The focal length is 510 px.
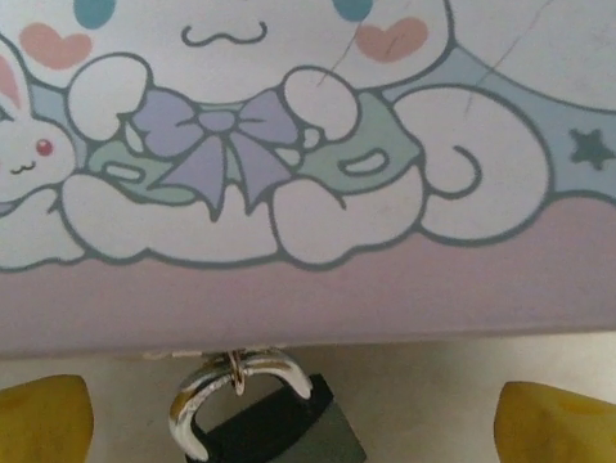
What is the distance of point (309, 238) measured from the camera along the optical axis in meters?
0.06

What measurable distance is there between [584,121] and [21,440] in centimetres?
8.8

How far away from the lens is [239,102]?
0.06 m

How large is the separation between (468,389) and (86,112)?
110mm

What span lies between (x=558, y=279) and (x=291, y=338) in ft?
0.11

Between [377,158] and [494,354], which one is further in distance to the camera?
[494,354]

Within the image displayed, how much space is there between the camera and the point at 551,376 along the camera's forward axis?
0.13 metres

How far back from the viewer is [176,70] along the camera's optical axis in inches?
2.46

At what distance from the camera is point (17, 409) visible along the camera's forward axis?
0.248ft

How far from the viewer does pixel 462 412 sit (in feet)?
0.42

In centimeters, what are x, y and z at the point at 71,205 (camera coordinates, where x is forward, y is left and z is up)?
(5.9, 2.8, 0.3)

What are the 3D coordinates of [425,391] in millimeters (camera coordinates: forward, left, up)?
(128, -29, -40)

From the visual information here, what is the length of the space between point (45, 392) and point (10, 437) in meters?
0.01

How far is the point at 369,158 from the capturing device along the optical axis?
0.204 feet

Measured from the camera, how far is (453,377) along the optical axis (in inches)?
5.11

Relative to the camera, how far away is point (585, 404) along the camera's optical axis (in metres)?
0.08

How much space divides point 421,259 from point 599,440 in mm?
38

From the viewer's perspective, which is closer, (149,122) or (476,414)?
(149,122)

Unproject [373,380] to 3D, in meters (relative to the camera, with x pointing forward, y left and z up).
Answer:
(0.128, -0.016, -0.037)

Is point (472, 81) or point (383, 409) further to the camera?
point (383, 409)
